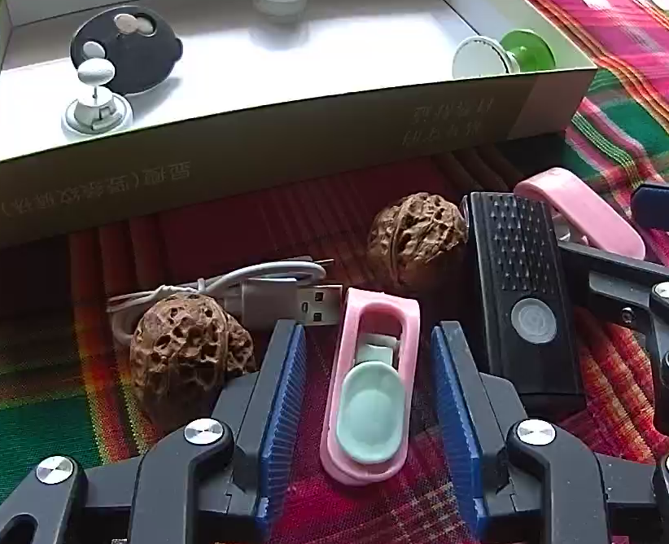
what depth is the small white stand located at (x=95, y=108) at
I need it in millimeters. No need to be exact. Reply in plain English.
Roughly 144 mm from the viewpoint.

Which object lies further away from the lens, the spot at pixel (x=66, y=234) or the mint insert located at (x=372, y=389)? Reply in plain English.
My answer is the spot at pixel (x=66, y=234).

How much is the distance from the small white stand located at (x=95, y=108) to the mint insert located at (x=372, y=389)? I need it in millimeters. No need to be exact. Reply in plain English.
I get 122 mm.

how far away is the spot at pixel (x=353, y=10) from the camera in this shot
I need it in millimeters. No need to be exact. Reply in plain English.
Roughly 228 mm.

